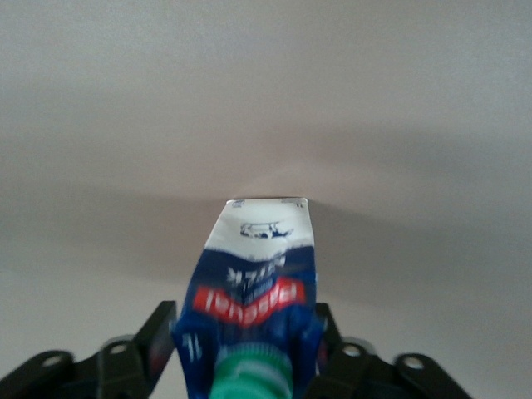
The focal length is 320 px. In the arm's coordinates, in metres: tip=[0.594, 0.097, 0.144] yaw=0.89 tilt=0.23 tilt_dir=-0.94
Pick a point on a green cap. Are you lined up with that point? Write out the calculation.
Green cap: pixel (253, 374)
Going straight down, the gripper lands at: (246, 317)
Error right in the picture ≈ 0.007 m
Error up in the picture ≈ 0.003 m
Picture right, in the arm's axes = (cos(yaw), sin(yaw)) = (cos(0.89), sin(0.89)) = (0.629, 0.777)
Picture up, in the arm's axes = (-sin(yaw), cos(yaw)) = (-0.777, 0.629)
Move = error right × picture right + error up × picture up = 0.007 × (0.629, 0.777) + 0.003 × (-0.777, 0.629) = (0.002, 0.007) m
Target = tip + move = (0.594, 0.097) + (0.002, 0.007) = (0.596, 0.104) m
Length of the move = √(0.002² + 0.007²) = 0.007 m
Lined up (within 0.02 m)? 0.007 < 0.02, so yes
